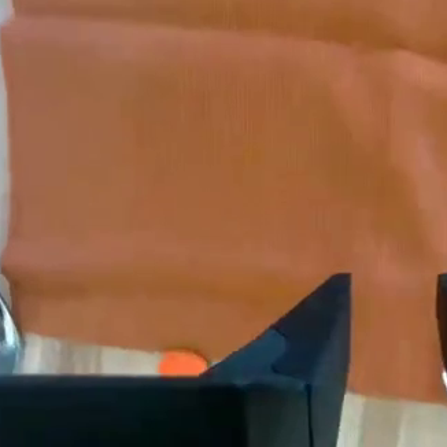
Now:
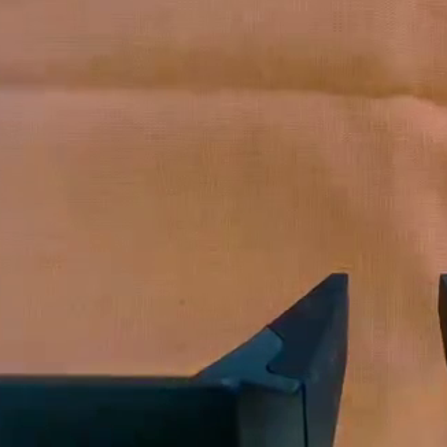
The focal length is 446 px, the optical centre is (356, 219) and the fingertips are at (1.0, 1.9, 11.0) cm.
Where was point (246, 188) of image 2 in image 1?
[272, 126]
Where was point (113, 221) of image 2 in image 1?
[159, 145]
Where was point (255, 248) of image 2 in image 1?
[276, 181]
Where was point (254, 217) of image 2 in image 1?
[277, 152]
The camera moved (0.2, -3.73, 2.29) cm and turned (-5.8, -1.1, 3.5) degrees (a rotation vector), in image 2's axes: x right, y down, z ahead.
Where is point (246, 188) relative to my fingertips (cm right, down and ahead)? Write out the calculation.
Same point in image 1: (272, 126)
Lens distortion: small
Without the rotation = (272, 126) rotated by (5.8, 1.1, -3.5) degrees = (272, 83)
Parallax in y = 83 - 188 = -105 px
Pixels from centre = 83 - 219 = -136 px
Depth = (focal length * move down - pixels from centre * move ahead) / parallax = (446 * (-3.73) - (-136) * 2.29) / (-105) = (-1663.58 - (-311.44)) / (-105) = -1352.14 / (-105) = 12.9 cm
Right of the camera = (x - centre x) * depth / focal length = (246 - 356) * 12.9 / 446 = -3.2 cm
Down from the camera = (y - centre y) * depth / focal length = (188 - 219) * 12.9 / 446 = -0.9 cm
From the fingertips = (right, down, depth) - fingertips = (-3.2, -0.9, 12.9) - (1.0, 1.9, 11.0) = (-4.2, -2.8, 1.9) cm
Between the fingers? no
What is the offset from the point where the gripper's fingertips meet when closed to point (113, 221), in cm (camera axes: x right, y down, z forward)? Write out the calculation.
Same point in image 1: (159, 145)
Lens distortion: small
Without the rotation = (159, 145) rotated by (5.8, 1.1, -3.5) degrees = (160, 111)
Parallax in y = 111 - 221 = -110 px
Pixels from centre = 111 - 219 = -108 px
Depth = (focal length * move down - pixels from centre * move ahead) / parallax = (446 * (-3.73) - (-108) * 2.29) / (-110) = (-1663.58 - (-247.32)) / (-110) = -1416.26 / (-110) = 12.9 cm
Right of the camera = (x - centre x) * depth / focal length = (113 - 356) * 12.9 / 446 = -7.0 cm
Down from the camera = (y - centre y) * depth / focal length = (221 - 219) * 12.9 / 446 = 0.1 cm
From the fingertips = (right, down, depth) - fingertips = (-7.0, 0.1, 12.9) - (1.0, 1.9, 11.0) = (-8.0, -1.8, 1.9) cm
Between the fingers? no
